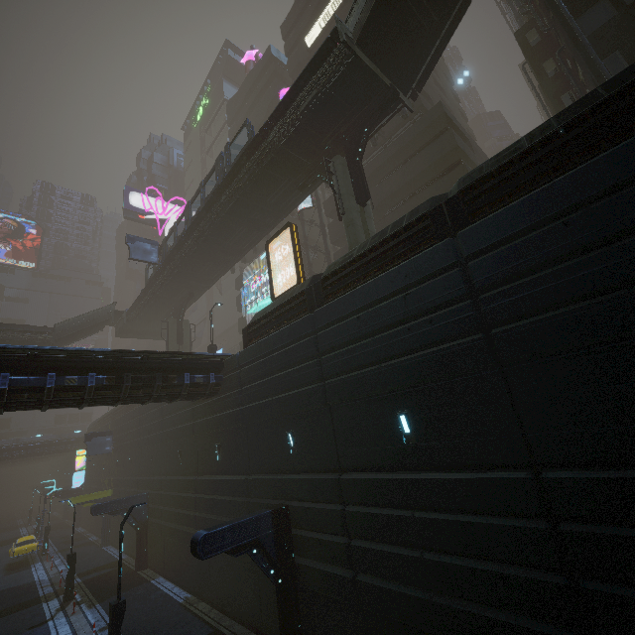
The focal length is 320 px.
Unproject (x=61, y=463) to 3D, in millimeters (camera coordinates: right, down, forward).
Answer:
(-53265, 30393, 65938)

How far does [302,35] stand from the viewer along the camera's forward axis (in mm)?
36250

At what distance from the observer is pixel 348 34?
14.2 metres

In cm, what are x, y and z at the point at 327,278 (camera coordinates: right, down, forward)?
(43, -161, 1306)

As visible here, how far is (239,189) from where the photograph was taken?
2122cm

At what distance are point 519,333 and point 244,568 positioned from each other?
15.4 metres

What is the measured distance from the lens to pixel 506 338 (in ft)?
24.4

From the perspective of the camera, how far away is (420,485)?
28.1ft

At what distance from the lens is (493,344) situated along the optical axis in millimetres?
8016

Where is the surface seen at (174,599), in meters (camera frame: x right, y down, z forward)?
(-7.82, 15.41, 17.33)

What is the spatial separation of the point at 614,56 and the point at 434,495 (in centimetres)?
2058

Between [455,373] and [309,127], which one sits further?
[309,127]

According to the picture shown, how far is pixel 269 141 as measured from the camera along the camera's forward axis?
18.5 meters

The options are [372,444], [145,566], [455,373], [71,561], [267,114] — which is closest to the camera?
[455,373]

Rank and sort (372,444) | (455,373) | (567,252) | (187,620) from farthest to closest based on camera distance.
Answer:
(187,620) → (372,444) → (455,373) → (567,252)

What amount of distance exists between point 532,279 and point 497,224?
1.64 meters

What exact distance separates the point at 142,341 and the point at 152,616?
70810 millimetres

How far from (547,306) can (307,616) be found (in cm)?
1296

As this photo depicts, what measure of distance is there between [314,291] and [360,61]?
1079 centimetres

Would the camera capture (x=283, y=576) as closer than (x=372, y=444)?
No

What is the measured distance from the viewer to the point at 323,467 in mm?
11547

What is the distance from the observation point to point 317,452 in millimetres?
11852

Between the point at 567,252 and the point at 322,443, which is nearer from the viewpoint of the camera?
the point at 567,252
